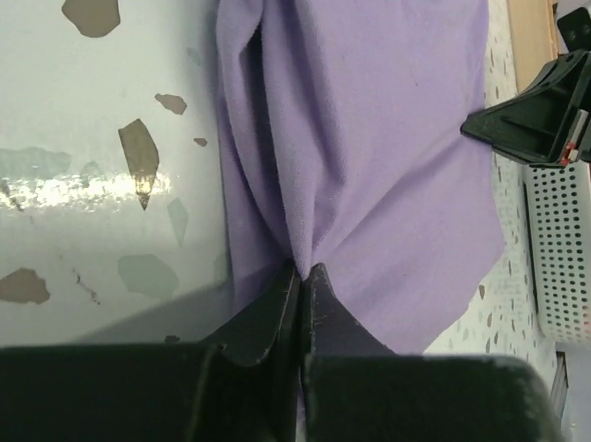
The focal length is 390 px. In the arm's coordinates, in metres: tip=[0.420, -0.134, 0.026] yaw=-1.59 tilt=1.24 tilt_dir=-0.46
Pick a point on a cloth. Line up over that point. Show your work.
Cloth: pixel (351, 69)
Spot straight below the gripper: (272, 270)
Offset right in the picture ~ 0.021 m
Offset up in the picture ~ 0.089 m
Picture right, in the arm's axes = (cos(yaw), sin(yaw)) = (cos(-1.59), sin(-1.59)) = (-0.019, -1.000)
Picture up, in the arm's axes = (-sin(yaw), cos(yaw)) = (1.000, -0.019)
Move = offset right * picture right + offset up * picture up = 0.021 * (-0.019, -1.000) + 0.089 * (1.000, -0.019) = (0.089, -0.023) m
Target = tip + move = (0.420, -0.134) + (0.089, -0.023) = (0.509, -0.157) m
Length of the move = sqrt(0.089**2 + (-0.023)**2) = 0.092 m
Lined up to begin with (within 0.02 m)? 0.092 >= 0.02, so no
